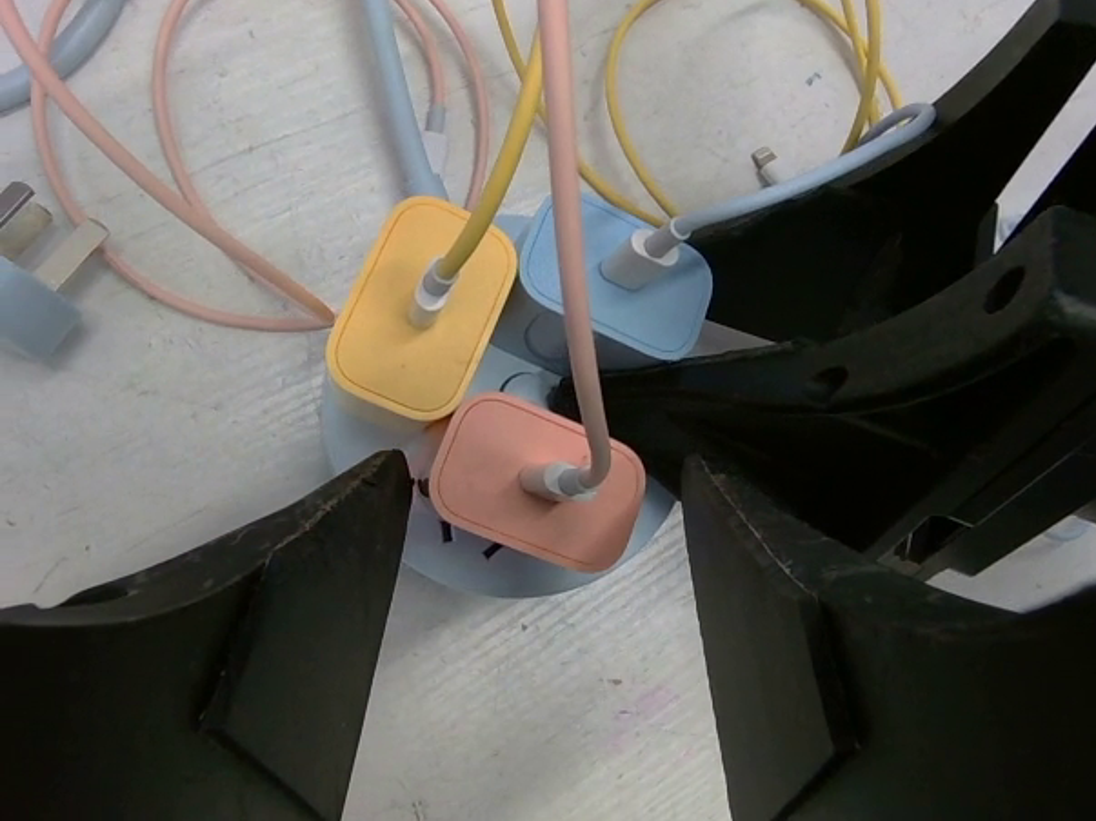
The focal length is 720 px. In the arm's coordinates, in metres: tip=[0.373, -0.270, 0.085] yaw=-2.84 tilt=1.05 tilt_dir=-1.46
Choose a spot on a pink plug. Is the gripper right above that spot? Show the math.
Pink plug: pixel (535, 480)
Where the gripper would land: (485, 476)
Gap right in the picture ≈ -0.005 m, ignoring height (the point only appears right of the landing spot because of the viewpoint)
Gap up in the picture ≈ -0.002 m
Picture right, in the arm's axes = (cos(yaw), sin(yaw)) = (cos(-2.84), sin(-2.84)) = (-0.955, -0.297)
Picture up, in the arm's axes = (-sin(yaw), cos(yaw)) = (0.297, -0.955)
Move = gap right × picture right + gap up × picture up = -0.005 × (-0.955, -0.297) + (-0.002) × (0.297, -0.955) = (0.004, 0.003) m
Goal = tip + move = (0.373, -0.270) + (0.004, 0.003) = (0.377, -0.267) m
Distance to move = √(0.004² + 0.003²) = 0.005 m
Lined up (within 0.02 m)? 0.005 < 0.02, so yes
